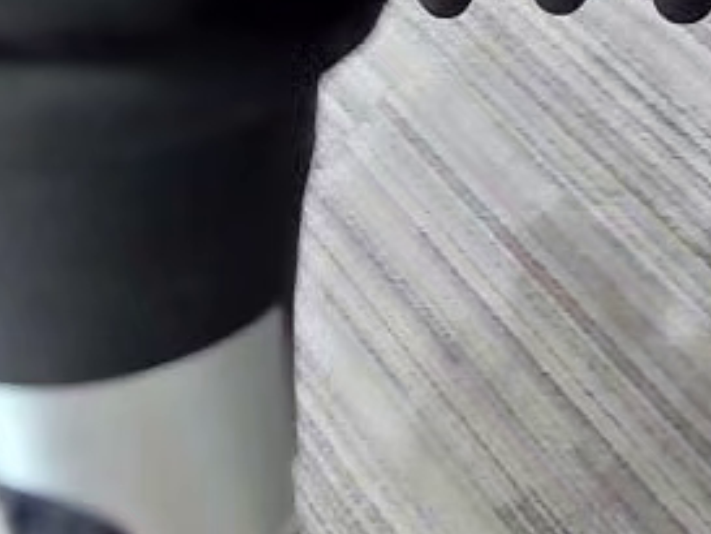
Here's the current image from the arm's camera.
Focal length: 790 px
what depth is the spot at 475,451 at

23.7in

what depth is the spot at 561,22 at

23.4in

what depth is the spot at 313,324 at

26.3in

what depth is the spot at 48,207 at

3.8in

